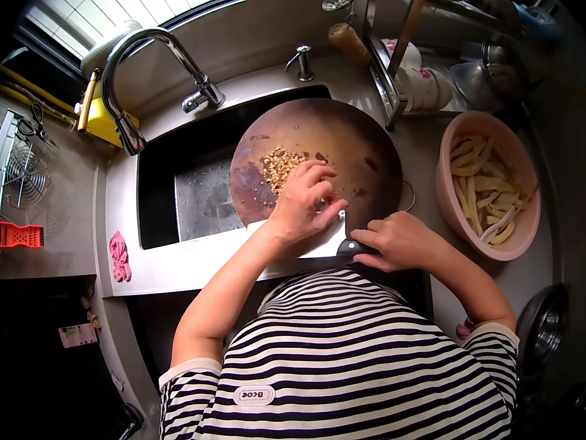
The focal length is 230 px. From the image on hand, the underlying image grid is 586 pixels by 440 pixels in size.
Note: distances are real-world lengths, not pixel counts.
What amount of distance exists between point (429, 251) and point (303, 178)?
20.1cm

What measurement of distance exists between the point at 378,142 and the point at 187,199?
0.676 meters

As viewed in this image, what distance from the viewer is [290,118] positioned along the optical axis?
19.06 inches

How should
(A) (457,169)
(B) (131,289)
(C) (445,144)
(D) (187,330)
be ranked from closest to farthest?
(D) (187,330), (C) (445,144), (A) (457,169), (B) (131,289)

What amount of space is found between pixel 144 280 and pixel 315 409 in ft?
1.930

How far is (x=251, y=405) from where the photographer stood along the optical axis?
147mm

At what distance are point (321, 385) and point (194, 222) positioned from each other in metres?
0.722

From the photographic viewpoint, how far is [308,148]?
46.7 centimetres

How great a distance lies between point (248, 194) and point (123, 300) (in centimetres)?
61.2

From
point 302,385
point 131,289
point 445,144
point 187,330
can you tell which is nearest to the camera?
point 302,385

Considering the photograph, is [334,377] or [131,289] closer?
[334,377]

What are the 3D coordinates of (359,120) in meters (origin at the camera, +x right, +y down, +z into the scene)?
(0.149, -0.226, 0.460)

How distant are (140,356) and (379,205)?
90.9 cm

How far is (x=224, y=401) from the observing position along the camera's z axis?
151 mm

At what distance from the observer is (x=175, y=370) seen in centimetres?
19.8

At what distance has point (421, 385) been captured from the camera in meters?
0.144

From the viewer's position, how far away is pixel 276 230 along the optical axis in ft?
1.047

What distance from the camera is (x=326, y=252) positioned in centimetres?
34.8

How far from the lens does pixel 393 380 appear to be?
6.18 inches

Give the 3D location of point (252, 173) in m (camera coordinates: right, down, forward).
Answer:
(-0.088, -0.102, 0.479)

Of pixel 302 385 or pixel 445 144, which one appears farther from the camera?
pixel 445 144

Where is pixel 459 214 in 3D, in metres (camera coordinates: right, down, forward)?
(0.301, -0.014, 0.327)

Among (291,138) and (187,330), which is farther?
(291,138)
